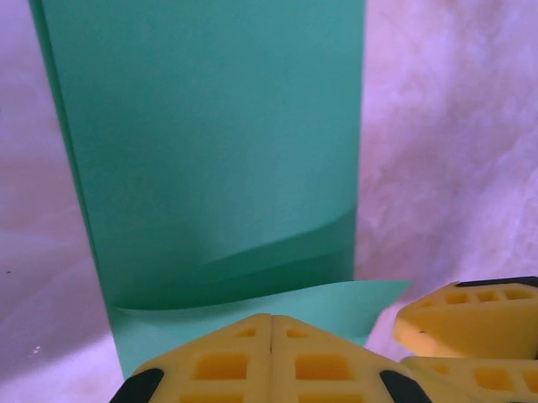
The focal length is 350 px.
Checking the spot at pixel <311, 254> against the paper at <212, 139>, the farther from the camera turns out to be the spot at pixel <311, 254>.
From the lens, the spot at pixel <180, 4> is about 85 millimetres away.
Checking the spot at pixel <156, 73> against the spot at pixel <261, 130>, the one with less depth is the spot at pixel <156, 73>.
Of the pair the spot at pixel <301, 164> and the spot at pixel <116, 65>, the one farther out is the spot at pixel <301, 164>.
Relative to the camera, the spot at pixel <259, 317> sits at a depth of 88 millimetres.
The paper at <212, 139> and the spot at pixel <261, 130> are 17 millimetres apart.
